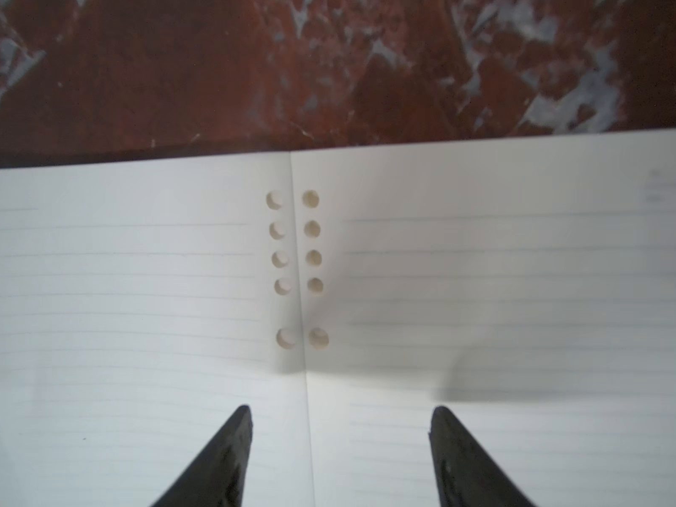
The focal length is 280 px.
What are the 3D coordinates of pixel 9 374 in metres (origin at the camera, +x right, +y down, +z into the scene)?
(-0.157, 0.054, 0.137)

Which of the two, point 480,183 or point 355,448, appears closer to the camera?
point 480,183

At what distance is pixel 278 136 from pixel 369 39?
4.0 cm

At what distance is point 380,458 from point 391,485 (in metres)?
0.01

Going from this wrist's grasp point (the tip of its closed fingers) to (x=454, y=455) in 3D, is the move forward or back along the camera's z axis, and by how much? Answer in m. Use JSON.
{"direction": "back", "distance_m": 0.020}

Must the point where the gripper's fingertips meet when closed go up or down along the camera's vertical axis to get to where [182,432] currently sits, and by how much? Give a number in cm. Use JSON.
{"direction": "down", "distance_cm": 2.5}

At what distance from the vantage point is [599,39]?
80mm

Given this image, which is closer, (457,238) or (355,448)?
(457,238)

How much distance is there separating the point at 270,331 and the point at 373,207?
60mm

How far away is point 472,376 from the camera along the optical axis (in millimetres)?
105

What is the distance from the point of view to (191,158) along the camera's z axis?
10.0cm

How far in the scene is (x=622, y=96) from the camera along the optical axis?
0.270ft

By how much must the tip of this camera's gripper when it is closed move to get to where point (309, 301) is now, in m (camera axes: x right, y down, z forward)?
(-0.012, -0.034, 0.012)

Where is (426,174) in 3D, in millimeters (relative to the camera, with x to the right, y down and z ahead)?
(28, -23, 91)

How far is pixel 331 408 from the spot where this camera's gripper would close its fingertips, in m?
0.03

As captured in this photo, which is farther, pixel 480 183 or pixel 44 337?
pixel 44 337

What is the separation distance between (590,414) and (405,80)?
127 mm

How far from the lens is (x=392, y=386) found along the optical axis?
0.364ft

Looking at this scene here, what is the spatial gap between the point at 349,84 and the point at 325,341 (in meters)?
0.09

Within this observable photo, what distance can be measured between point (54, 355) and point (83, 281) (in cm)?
4.3

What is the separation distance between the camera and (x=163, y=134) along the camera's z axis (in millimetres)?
105

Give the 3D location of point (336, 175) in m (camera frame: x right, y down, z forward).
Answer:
(0.000, -0.024, 0.095)

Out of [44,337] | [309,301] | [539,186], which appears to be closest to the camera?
[539,186]

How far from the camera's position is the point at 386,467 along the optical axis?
0.395 ft

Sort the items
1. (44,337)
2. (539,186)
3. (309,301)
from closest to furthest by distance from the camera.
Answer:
(539,186)
(309,301)
(44,337)

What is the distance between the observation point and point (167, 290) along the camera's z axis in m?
0.11

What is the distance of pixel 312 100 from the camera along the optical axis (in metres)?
0.10
